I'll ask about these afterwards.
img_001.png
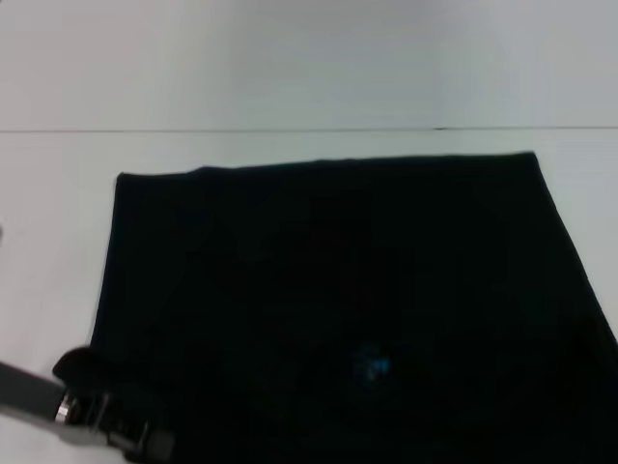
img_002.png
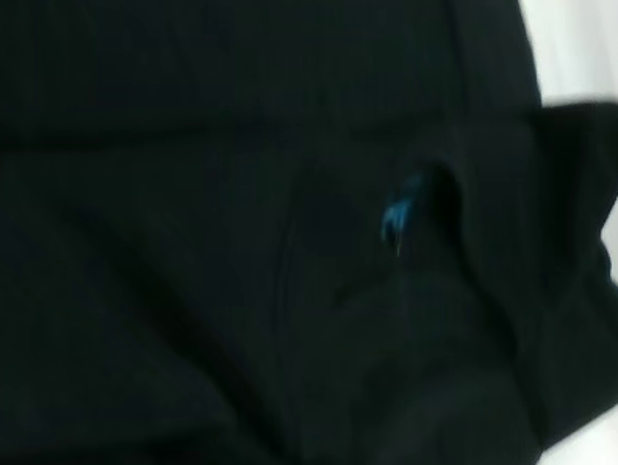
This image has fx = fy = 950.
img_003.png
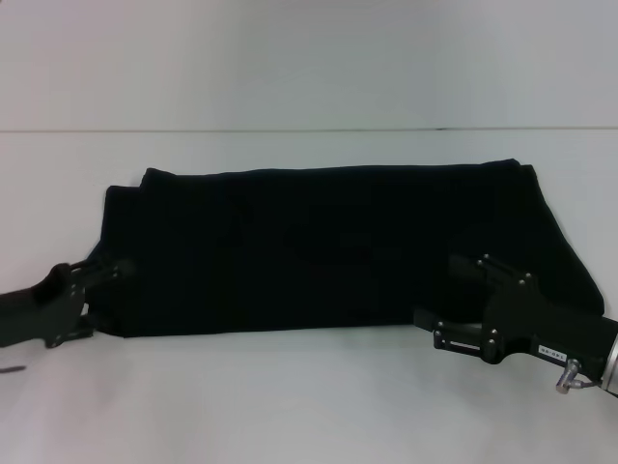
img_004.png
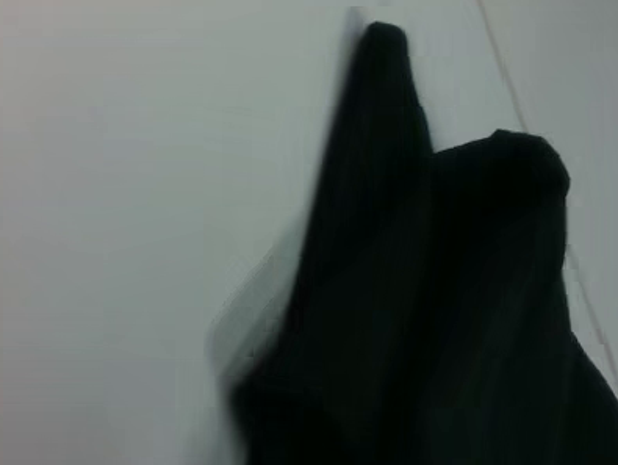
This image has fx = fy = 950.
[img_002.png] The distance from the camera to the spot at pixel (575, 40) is 63.0 cm.
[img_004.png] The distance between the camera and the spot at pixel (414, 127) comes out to 28.0 cm.
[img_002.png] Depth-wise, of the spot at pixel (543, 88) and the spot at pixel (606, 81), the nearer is the spot at pixel (543, 88).
